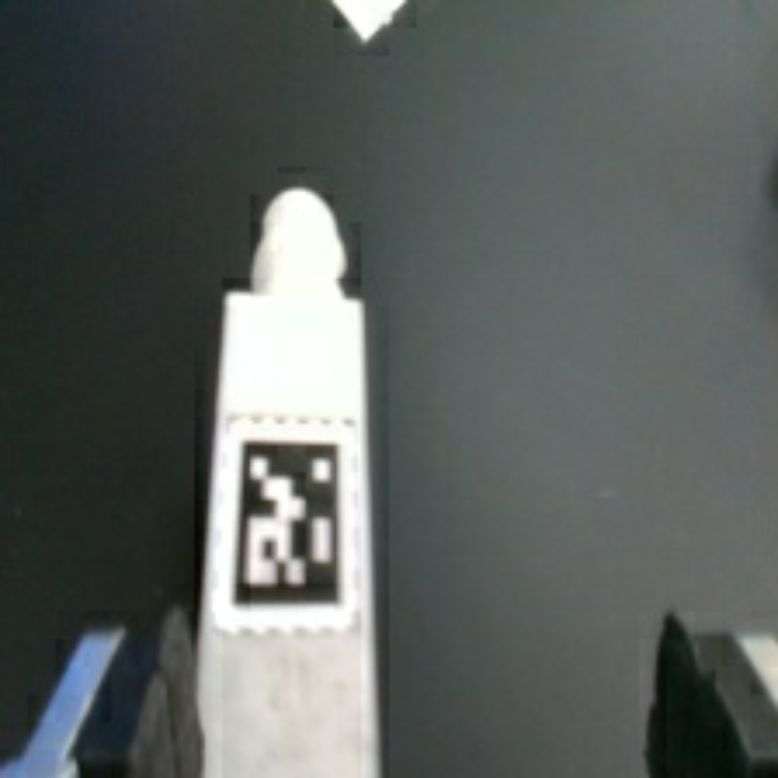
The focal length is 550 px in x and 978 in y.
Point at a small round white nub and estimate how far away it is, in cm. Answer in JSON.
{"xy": [300, 248], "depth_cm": 13.6}
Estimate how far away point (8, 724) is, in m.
0.12
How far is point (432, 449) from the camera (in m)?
0.15
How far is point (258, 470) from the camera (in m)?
0.11
